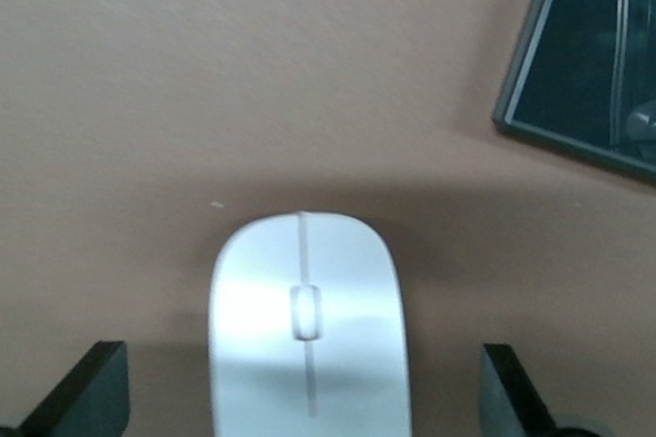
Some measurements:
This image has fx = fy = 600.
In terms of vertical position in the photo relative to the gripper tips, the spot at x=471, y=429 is further down.
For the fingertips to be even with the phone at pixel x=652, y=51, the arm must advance 0.5 in.
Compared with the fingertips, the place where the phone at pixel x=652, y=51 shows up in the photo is higher.
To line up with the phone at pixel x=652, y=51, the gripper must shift right.
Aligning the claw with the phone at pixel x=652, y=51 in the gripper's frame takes 3.9 in to the right and 3.3 in up.
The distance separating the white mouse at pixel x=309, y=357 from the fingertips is 0.1 in.
